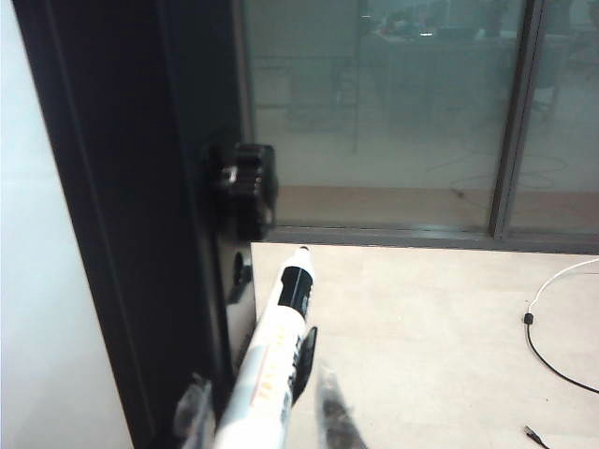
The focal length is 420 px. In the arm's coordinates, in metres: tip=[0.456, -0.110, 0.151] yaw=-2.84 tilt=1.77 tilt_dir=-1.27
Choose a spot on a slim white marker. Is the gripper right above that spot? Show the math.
Slim white marker: at (271, 366)
Where the gripper would land: (265, 402)
Gap right in the picture ≈ 0.001 m
Gap up in the picture ≈ 0.012 m
Picture right, in the arm's axes = (cos(yaw), sin(yaw)) = (cos(-2.84), sin(-2.84)) = (-0.955, -0.297)
Picture up, in the arm's axes = (-sin(yaw), cos(yaw)) = (0.297, -0.955)
Move = gap right × picture right + gap up × picture up = 0.001 × (-0.955, -0.297) + 0.012 × (0.297, -0.955) = (0.003, -0.012) m
Goal = tip + move = (0.456, -0.110) + (0.003, -0.012) = (0.459, -0.122) m
Distance to move = √(0.003² + (-0.012)²) = 0.012 m
Lined up (within 0.02 m)? 0.012 < 0.02, so yes
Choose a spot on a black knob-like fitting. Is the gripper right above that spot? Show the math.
Black knob-like fitting: at (244, 182)
Where the gripper would land: (265, 402)
Gap right in the picture ≈ -0.004 m
Gap up in the picture ≈ 0.012 m
Picture right, in the arm's axes = (cos(yaw), sin(yaw)) = (cos(-2.84), sin(-2.84)) = (-0.955, -0.297)
Picture up, in the arm's axes = (-sin(yaw), cos(yaw)) = (0.297, -0.955)
Move = gap right × picture right + gap up × picture up = -0.004 × (-0.955, -0.297) + 0.012 × (0.297, -0.955) = (0.007, -0.010) m
Goal = tip + move = (0.456, -0.110) + (0.007, -0.010) = (0.463, -0.120) m
Distance to move = √(0.007² + (-0.010)²) = 0.012 m
Lined up (within 0.02 m)? 0.012 < 0.02, so yes
